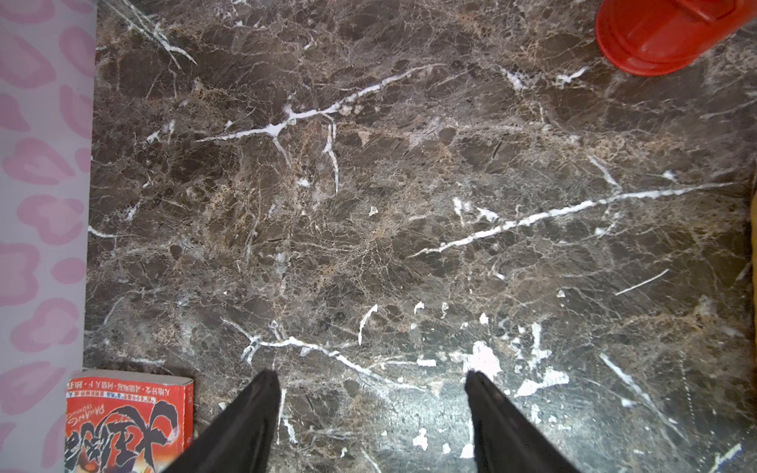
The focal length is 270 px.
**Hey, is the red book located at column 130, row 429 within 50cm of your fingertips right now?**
yes

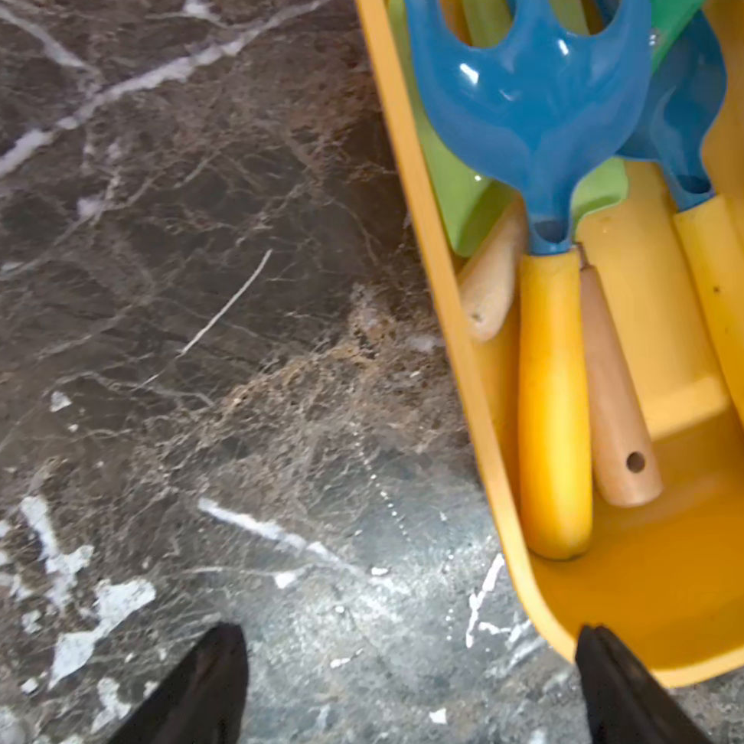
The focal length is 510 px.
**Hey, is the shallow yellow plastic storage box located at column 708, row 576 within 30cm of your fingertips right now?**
yes

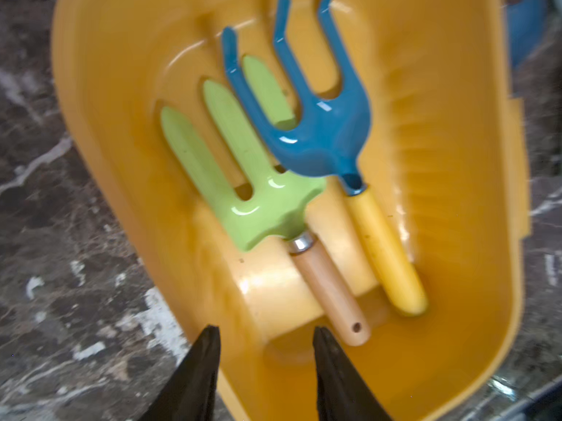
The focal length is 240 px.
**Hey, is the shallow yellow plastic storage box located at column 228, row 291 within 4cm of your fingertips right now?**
no

